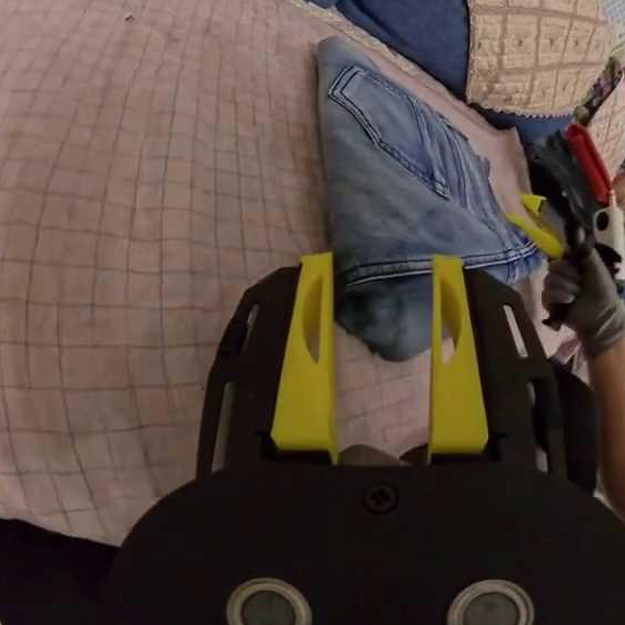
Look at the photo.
ok so pixel (296,215) and pixel (525,51), which one is further away from the camera in this shot
pixel (525,51)

Is pixel (454,105) more distant from the camera than 20 in? Write 1 for yes and 0 for no.
1

Please report the distance between the lens and pixel (251,45). Give it in inches. Round it.
14

Is the distance from the camera to pixel (249,240) greater than the distance to pixel (488,142)? Write 1 for yes and 0 for no.
0

From this vantage point, how far off is pixel (535,105) (inches)? Round it.
33

